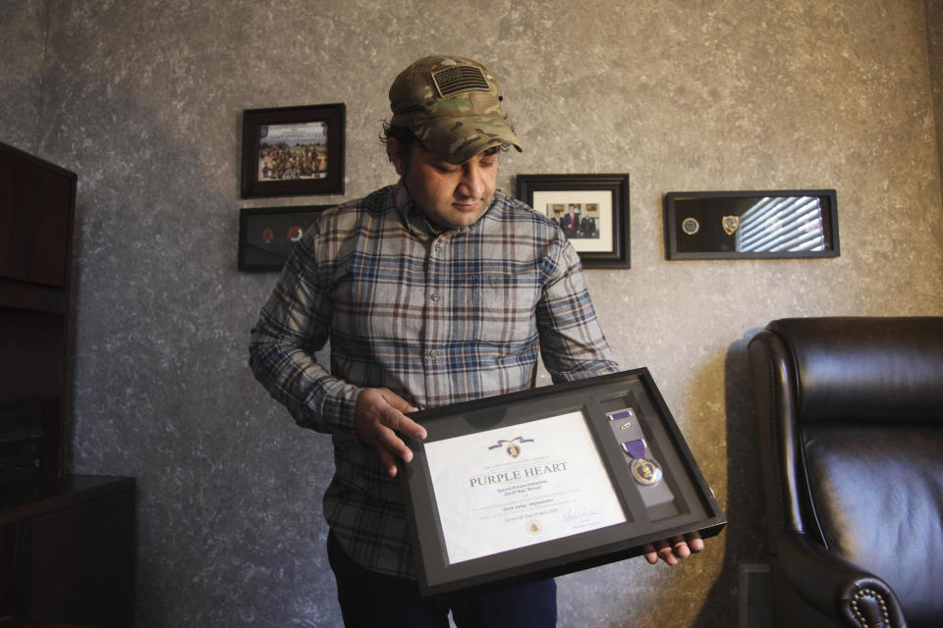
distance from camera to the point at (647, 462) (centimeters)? About 93.1 cm from the camera.
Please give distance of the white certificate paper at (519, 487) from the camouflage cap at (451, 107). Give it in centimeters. Somewhere around 56.1 cm.
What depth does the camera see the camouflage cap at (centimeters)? I'd estimate 94.4 cm.
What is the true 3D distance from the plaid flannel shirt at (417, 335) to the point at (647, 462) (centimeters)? Looks like 39.4 cm.
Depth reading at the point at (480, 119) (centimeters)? The point at (480, 119) sits about 94.3 cm away.
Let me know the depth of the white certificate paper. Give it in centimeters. Close to 90.9 cm.
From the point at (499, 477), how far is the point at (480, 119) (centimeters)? Roughly 52.3 cm in a straight line.
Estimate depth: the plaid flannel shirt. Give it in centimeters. 100.6 cm.
